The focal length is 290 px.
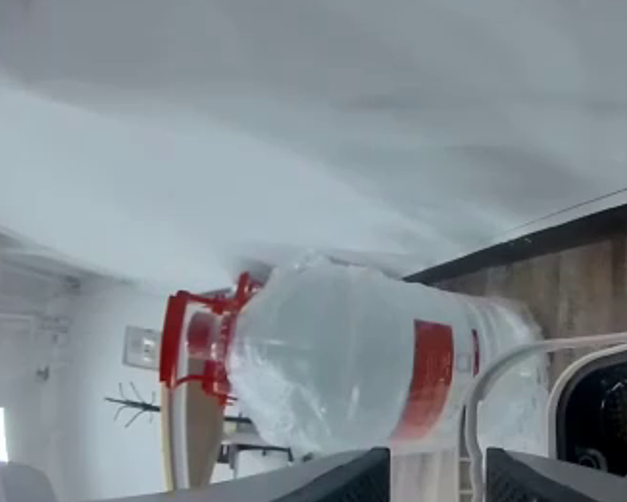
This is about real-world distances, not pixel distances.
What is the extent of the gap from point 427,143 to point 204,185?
0.372 meters

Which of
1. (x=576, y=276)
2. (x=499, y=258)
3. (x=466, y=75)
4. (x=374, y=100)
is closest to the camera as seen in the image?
(x=466, y=75)

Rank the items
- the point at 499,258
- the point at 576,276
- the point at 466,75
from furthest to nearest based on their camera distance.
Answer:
the point at 499,258, the point at 576,276, the point at 466,75

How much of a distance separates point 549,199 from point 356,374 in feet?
1.027

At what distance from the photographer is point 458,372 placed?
31.3 cm

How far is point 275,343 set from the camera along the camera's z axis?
32.2cm

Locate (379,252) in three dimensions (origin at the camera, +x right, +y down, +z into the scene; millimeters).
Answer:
(144, 2, 644)

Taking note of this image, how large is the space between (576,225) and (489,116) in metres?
0.222

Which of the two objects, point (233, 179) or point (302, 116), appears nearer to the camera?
point (302, 116)

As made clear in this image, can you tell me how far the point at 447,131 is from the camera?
25.1cm

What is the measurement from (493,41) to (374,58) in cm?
8.7

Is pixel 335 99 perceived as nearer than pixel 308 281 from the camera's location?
Yes

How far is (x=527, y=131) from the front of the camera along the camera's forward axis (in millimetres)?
206

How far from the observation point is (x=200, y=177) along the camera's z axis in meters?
0.488

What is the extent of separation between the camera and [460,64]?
18.1 centimetres

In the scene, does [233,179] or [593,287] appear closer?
[593,287]

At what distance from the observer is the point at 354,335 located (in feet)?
1.056

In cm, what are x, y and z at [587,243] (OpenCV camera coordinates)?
(38.2, -3.1, 29.8)

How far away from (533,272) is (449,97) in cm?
36.1

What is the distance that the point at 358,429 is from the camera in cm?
30.8

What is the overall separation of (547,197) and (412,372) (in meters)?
0.272

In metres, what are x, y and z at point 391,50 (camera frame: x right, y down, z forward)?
(0.045, -0.148, 0.195)

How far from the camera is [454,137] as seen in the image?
254 mm
